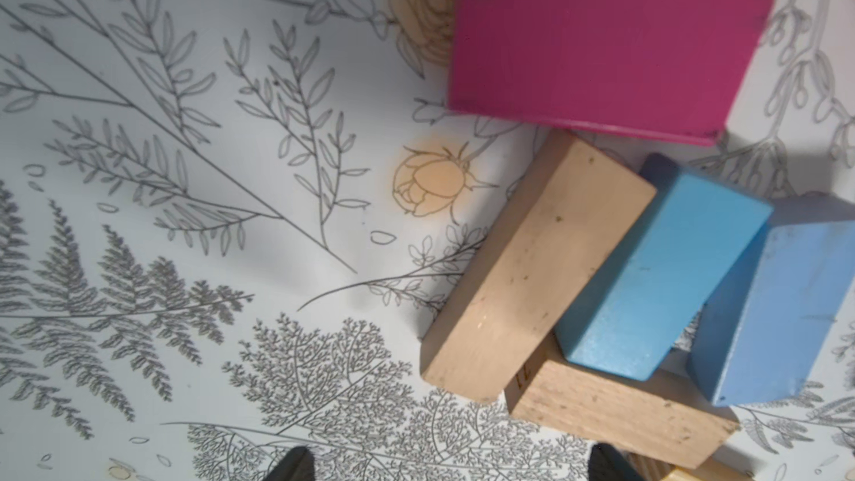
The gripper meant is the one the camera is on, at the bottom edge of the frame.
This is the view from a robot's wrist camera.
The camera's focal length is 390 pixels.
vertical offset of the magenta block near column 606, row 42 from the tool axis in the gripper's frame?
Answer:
8.6 cm up
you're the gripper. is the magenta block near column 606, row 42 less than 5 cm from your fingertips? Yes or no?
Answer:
no
